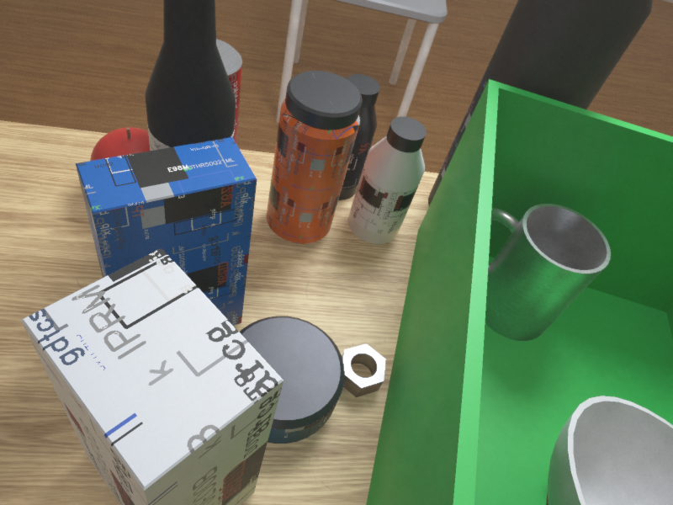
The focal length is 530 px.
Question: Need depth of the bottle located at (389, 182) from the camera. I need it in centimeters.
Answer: 43.8cm

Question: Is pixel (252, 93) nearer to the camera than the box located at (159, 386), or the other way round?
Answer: The box located at (159, 386)

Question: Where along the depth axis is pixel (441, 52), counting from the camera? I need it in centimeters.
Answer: 225.2cm

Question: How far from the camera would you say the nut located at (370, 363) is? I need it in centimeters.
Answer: 40.6cm

